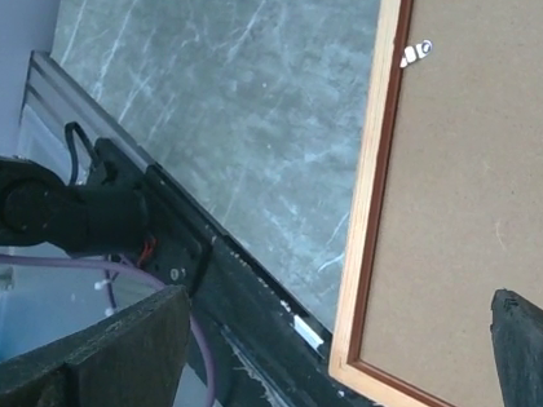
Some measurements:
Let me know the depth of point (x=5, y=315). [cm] Close to 82.6 cm.
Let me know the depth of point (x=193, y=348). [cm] Close to 48.7 cm.
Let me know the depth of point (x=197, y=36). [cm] Close to 47.5 cm.
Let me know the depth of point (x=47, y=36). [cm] Close to 70.2 cm.
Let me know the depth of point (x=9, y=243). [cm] Close to 44.0 cm.
